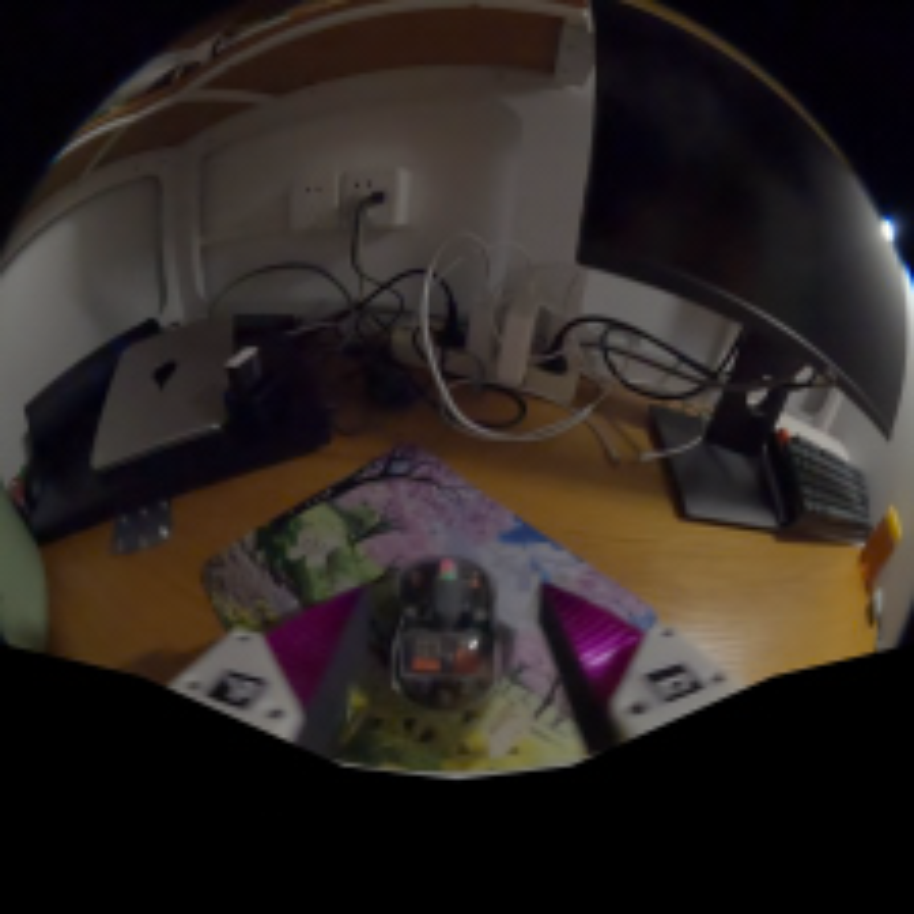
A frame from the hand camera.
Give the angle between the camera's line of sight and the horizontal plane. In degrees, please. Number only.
41
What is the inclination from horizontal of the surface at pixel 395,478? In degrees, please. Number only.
1
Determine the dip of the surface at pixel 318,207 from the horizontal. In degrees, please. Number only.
89
